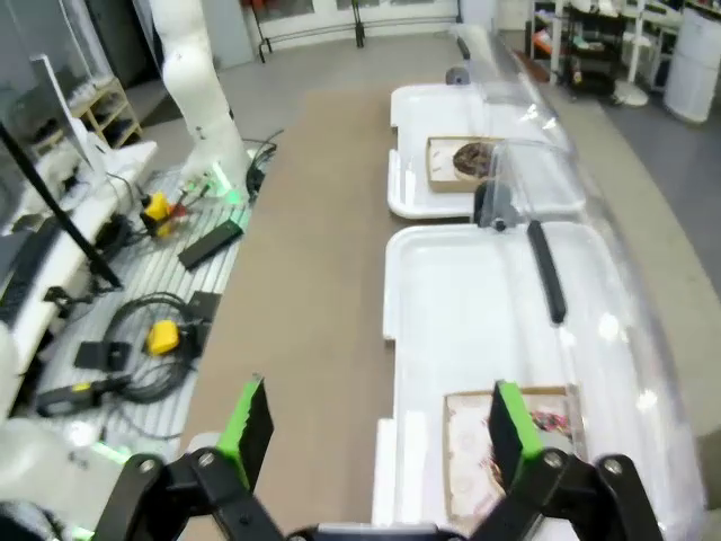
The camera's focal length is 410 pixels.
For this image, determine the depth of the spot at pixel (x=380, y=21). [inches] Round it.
137

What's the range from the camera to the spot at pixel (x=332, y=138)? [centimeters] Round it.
81

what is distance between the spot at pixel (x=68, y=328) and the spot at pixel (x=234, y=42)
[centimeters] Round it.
371

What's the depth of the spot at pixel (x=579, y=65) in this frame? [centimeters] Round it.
223

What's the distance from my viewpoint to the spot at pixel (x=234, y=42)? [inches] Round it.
137

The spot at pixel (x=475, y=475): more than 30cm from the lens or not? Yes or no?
yes

